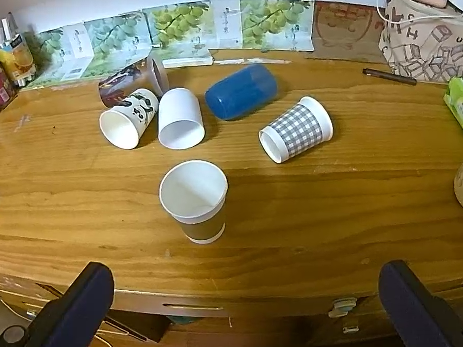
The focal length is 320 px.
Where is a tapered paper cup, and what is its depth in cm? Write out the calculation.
Location: (194, 202)
Edges: (158, 199), (224, 204)
Apparent size = √((224 - 158)² + (204 - 199)²) = 66 px
Physical size ≈ 7.1 cm
Distance = focal length · physical size / apparent size = 320 · 7.1 / 66 = 34.4 cm
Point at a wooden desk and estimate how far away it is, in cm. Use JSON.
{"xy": [346, 220], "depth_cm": 39.2}
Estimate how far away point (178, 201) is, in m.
0.33
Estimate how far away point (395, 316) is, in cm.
8.8
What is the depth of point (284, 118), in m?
0.42
